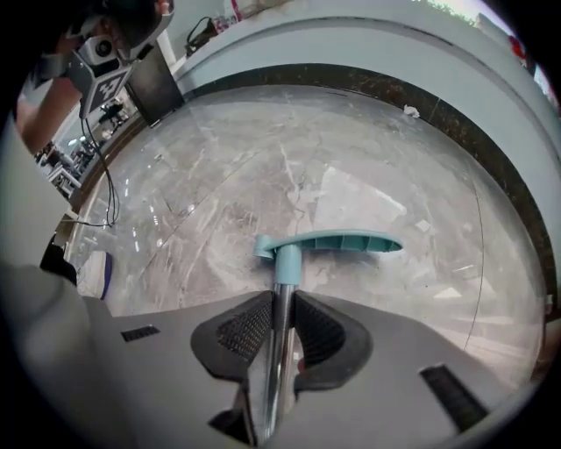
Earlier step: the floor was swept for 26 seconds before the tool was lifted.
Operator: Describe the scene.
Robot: A gripper holds a metal pole with a curved plastic head over a shiny, marble-like floor. A pale curved wall with a dark base runs along the back. On the left are another device with a camera, some cables and part of a shoe.
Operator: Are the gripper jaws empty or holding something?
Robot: The jaws are holding a metal pole.
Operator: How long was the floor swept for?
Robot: The floor was swept for 26 seconds.
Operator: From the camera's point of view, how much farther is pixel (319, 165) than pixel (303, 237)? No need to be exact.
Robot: 8 cm
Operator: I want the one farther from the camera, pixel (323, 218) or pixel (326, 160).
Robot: pixel (326, 160)
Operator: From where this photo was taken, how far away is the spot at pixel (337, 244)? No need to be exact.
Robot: 10 cm
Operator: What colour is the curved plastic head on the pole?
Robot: Teal, or light blue-green
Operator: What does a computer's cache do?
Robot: It keeps frequently used data close at hand so it can be accessed faster.
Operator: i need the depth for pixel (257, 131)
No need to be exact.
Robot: 24 cm
